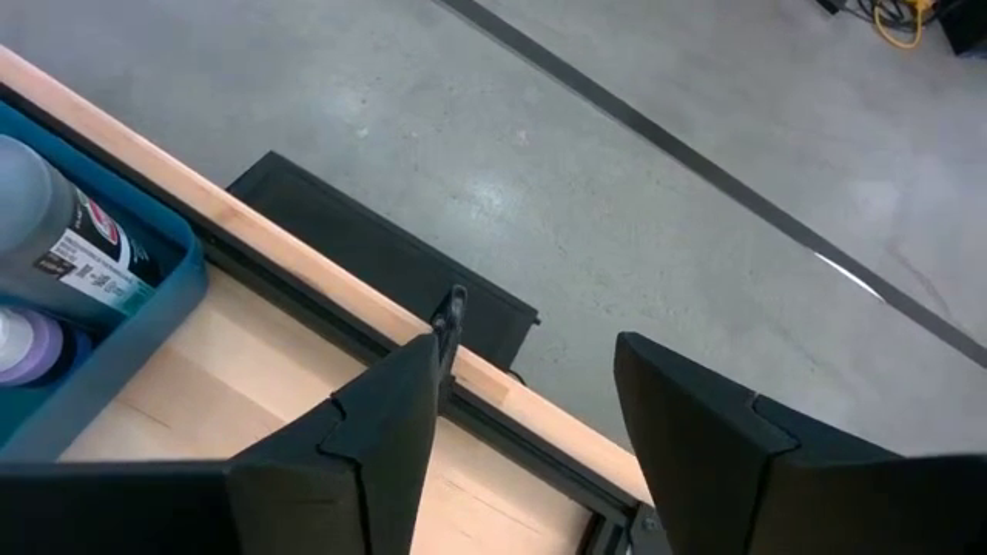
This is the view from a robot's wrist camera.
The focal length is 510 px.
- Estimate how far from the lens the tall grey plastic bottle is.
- Approximately 201 mm
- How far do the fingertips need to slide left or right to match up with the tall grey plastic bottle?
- 178 mm left
